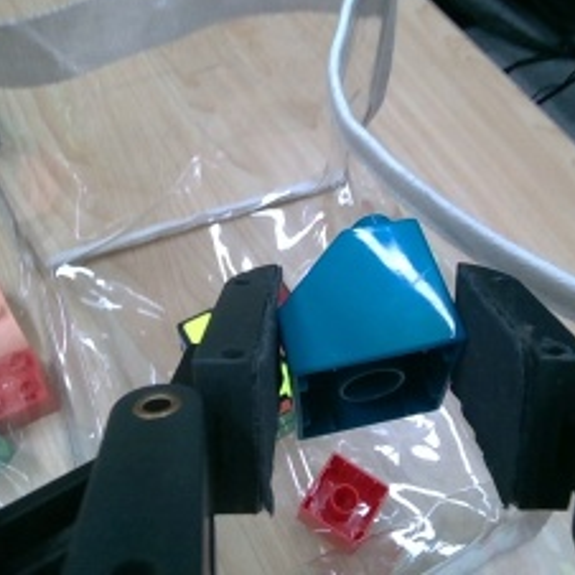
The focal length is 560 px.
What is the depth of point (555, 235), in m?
0.384
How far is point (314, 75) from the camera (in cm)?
44.7
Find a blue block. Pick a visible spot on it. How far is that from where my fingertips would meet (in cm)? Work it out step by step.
Where the fingertips would meet: pixel (366, 302), depth ≈ 11.2 cm
Blue block: pixel (372, 334), depth ≈ 8.5 cm
Forward = object depth - fingertip depth = 8.5 - 11.2 = -2.7 cm
Right of the fingertips ≈ -0.1 cm
Down from the fingertips ≈ 0.3 cm
Total distance = sqrt(forward^2 + right^2 + down^2) = sqrt((-2.7)^2 + (-0.1)^2 + 0.3^2) = 2.7 cm
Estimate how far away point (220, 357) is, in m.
0.070
